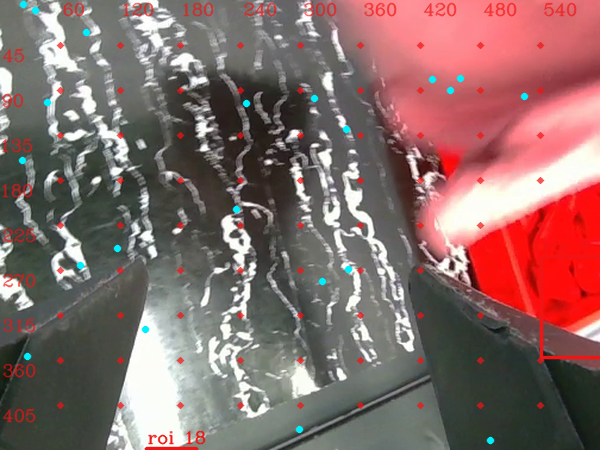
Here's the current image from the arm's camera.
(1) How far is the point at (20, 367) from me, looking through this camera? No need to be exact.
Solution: The point at (20, 367) sits about 79 millimeters away.
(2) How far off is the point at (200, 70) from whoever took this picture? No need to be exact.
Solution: It's roughly 515 millimeters from the lens.
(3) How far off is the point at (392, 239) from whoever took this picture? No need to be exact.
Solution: Approximately 599 millimeters.
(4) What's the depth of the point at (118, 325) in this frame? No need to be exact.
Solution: 125 millimeters, roughly.
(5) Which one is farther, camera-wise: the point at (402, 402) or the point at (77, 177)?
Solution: It's the point at (402, 402).
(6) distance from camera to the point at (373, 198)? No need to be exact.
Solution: Around 598 millimeters.
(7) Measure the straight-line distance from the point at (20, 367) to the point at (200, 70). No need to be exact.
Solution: roughly 483 millimeters
